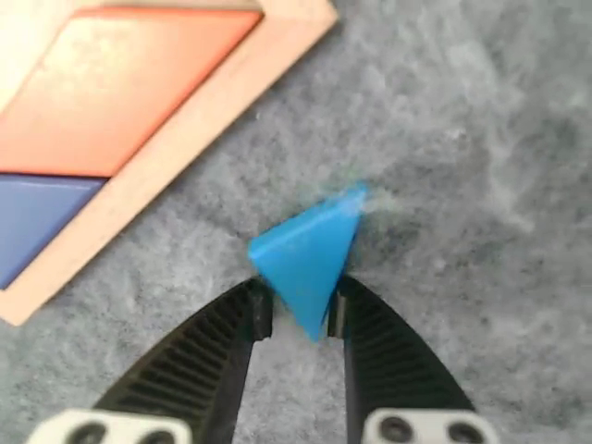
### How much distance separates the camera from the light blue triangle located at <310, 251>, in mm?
About 107 millimetres.

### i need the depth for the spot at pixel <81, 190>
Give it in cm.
Close to 9.9 centimetres.

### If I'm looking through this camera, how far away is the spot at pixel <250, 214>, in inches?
4.4 inches from the camera.

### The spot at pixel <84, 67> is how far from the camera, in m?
The depth is 0.087 metres.

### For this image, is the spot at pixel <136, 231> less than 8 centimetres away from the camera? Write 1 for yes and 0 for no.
0

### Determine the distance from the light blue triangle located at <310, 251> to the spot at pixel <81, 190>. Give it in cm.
approx 5.7 centimetres

